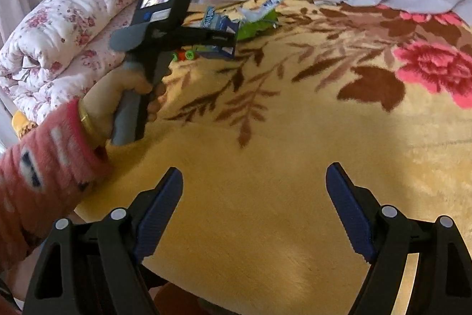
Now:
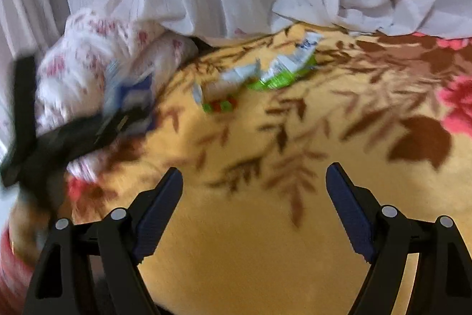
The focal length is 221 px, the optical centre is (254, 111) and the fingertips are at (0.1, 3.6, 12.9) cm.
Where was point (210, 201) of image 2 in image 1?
[166, 130]
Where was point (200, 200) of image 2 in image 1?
[158, 131]
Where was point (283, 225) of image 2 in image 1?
[231, 145]
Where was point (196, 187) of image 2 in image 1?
[155, 121]
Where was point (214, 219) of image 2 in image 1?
[167, 144]
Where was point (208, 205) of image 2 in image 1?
[164, 133]
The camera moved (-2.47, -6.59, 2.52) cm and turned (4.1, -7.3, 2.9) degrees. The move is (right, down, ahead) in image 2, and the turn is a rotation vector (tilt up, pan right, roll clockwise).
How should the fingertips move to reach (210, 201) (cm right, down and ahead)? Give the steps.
In image 1: (166, 130)
Lens distortion: too large to triangulate
Estimated depth ≈ 26.5 cm
Right of the camera ≈ -5.7 cm
Down from the camera ≈ 11.6 cm
From the fingertips = (right, down, depth) − fingertips = (-5.7, 11.6, 26.5) − (0.1, 3.6, 12.9) = (-5.8, 8.0, 13.6) cm
Between the fingers? no
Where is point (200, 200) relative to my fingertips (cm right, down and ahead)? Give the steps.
In image 1: (158, 131)
Lens distortion: too large to triangulate
Estimated depth ≈ 27.1 cm
Right of the camera ≈ -7.2 cm
Down from the camera ≈ 11.8 cm
From the fingertips = (right, down, depth) − fingertips = (-7.2, 11.8, 27.1) − (0.1, 3.6, 12.9) = (-7.3, 8.2, 14.2) cm
Between the fingers? no
